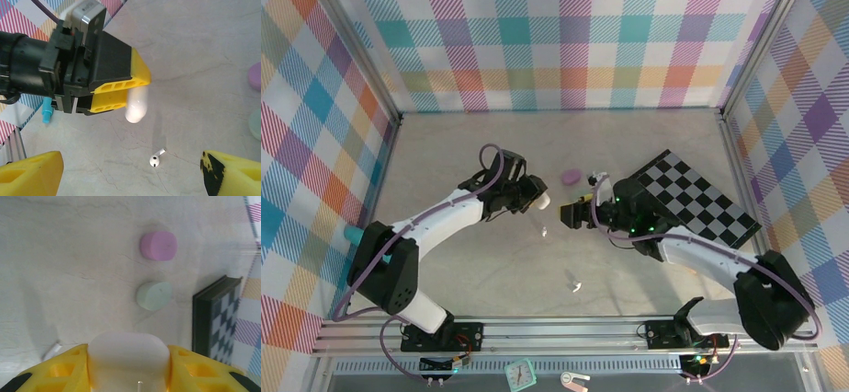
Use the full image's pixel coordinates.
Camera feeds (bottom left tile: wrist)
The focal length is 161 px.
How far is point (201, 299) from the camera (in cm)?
34.4
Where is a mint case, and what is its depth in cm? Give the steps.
Location: (154, 295)
Edge pixels: (153, 281), (154, 310)
Apparent size = √((154 − 153)² + (310 − 281)²) = 29 px
Actual size ≈ 4.3 cm
Depth = focal length × actual size ÷ apparent size = 161 × 4.3 ÷ 29 = 23.9 cm
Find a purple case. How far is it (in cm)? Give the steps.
Location: (158, 245)
Edge pixels: (158, 231), (158, 260)
Apparent size = 260 − 231 = 29 px
Actual size ≈ 3.9 cm
Depth = focal length × actual size ÷ apparent size = 161 × 3.9 ÷ 29 = 21.7 cm
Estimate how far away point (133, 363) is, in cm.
6.9
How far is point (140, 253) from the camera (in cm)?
23.2
